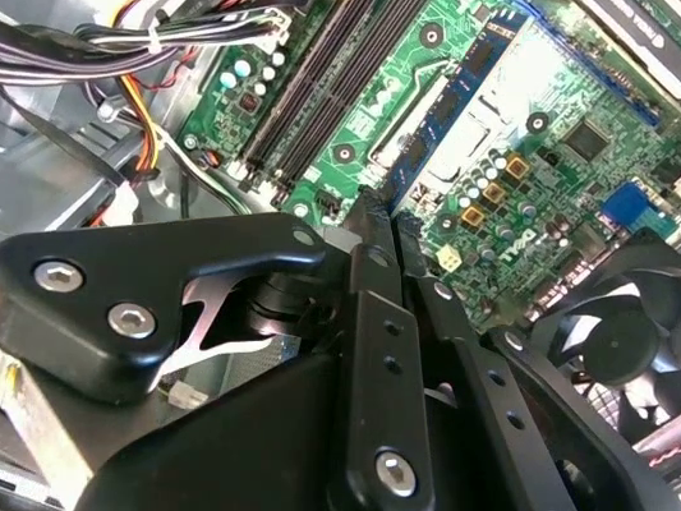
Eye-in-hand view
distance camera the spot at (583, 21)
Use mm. 185 mm
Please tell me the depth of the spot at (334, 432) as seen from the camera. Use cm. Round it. 7 cm
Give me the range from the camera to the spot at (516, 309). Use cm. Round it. 34 cm
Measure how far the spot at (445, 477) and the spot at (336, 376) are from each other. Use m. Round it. 0.02 m
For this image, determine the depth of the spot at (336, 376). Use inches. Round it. 3 in
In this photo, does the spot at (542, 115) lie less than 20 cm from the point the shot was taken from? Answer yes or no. no
